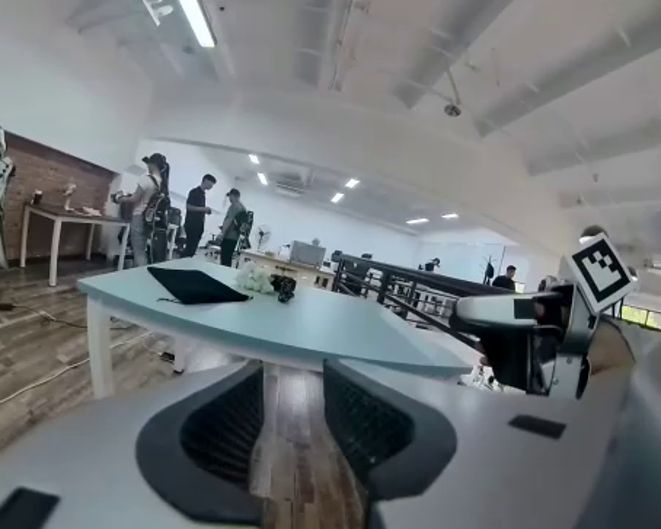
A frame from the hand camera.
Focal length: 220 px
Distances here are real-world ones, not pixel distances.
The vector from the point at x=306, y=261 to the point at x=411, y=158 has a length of 2.2 m.
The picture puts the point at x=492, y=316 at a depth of 0.2 m.
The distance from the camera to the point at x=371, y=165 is 3.0 m.
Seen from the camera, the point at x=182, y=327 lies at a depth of 0.4 m.
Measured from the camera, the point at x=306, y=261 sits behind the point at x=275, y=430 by 1.6 m.
